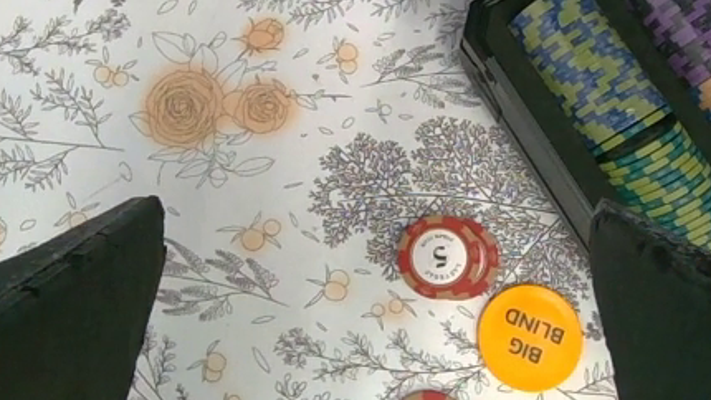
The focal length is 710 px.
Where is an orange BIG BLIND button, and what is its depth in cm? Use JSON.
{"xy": [526, 329], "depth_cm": 33.3}
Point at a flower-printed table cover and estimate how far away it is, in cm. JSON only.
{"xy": [215, 73], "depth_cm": 37.1}
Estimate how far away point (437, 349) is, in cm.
33.6
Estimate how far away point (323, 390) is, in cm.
33.4
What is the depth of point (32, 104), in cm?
37.1
